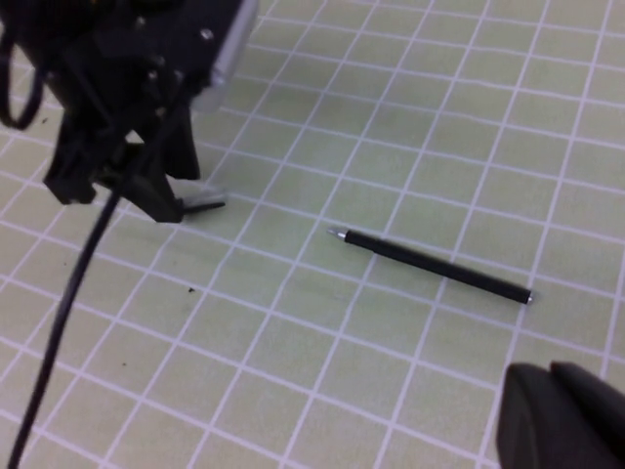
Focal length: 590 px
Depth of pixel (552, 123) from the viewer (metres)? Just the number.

0.403

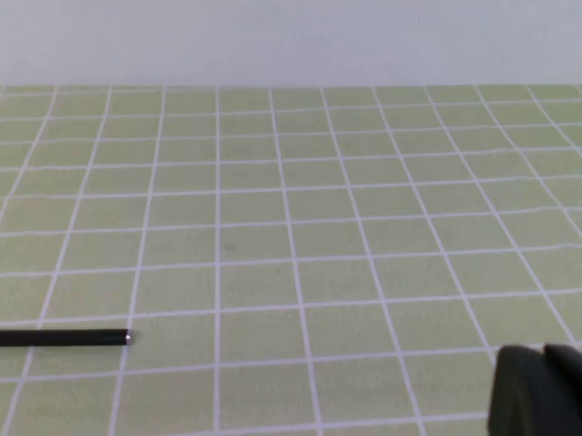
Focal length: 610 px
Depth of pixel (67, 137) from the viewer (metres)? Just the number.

0.470

